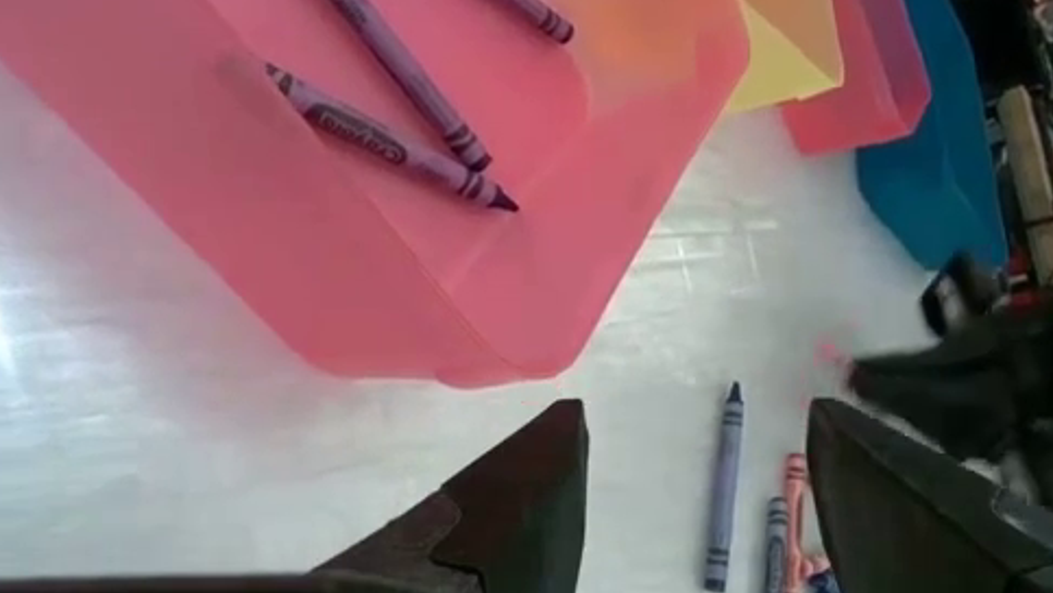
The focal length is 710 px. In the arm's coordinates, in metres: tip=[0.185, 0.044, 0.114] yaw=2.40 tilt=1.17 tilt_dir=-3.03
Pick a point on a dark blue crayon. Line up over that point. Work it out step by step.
Dark blue crayon: pixel (729, 443)
Spot straight below the gripper: (295, 496)
Gap right in the image ~ 0.188 m
Gap up in the image ~ 0.046 m
Image right, in the arm's axes = (cos(yaw), sin(yaw)) = (cos(2.40), sin(2.40)) = (-0.737, 0.675)
Image up, in the arm's axes = (-sin(yaw), cos(yaw)) = (-0.675, -0.737)
Move = gap right * image right + gap up * image up = 0.188 * (-0.737, 0.675) + 0.046 * (-0.675, -0.737) = (-0.170, 0.093) m
Goal = tip + move = (0.185, 0.044) + (-0.170, 0.093) = (0.015, 0.137) m
Length of the move = sqrt((-0.170)**2 + 0.093**2) = 0.194 m
Lined up already (within 0.02 m)? 0.194 >= 0.02, so no
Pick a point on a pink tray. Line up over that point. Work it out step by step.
Pink tray: pixel (129, 7)
Spot straight below the gripper: (295, 496)
Gap right in the image ~ -0.072 m
Gap up in the image ~ 0.058 m
Image right, in the arm's axes = (cos(yaw), sin(yaw)) = (cos(2.40), sin(2.40)) = (-0.737, 0.675)
Image up, in the arm's axes = (-sin(yaw), cos(yaw)) = (-0.675, -0.737)
Move = gap right * image right + gap up * image up = -0.072 * (-0.737, 0.675) + 0.058 * (-0.675, -0.737) = (0.014, -0.091) m
Goal = tip + move = (0.185, 0.044) + (0.014, -0.091) = (0.199, -0.047) m
Length of the move = sqrt(0.014**2 + (-0.091)**2) = 0.092 m
Lined up already (within 0.02 m)? 0.092 >= 0.02, so no
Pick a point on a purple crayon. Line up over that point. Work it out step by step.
Purple crayon: pixel (434, 101)
Spot straight below the gripper: (295, 496)
Gap right in the image ~ 0.010 m
Gap up in the image ~ 0.114 m
Image right, in the arm's axes = (cos(yaw), sin(yaw)) = (cos(2.40), sin(2.40)) = (-0.737, 0.675)
Image up, in the arm's axes = (-sin(yaw), cos(yaw)) = (-0.675, -0.737)
Move = gap right * image right + gap up * image up = 0.010 * (-0.737, 0.675) + 0.114 * (-0.675, -0.737) = (-0.084, -0.077) m
Goal = tip + move = (0.185, 0.044) + (-0.084, -0.077) = (0.101, -0.033) m
Length of the move = sqrt((-0.084)**2 + (-0.077)**2) = 0.114 m
Lined up already (within 0.02 m)? 0.114 >= 0.02, so no
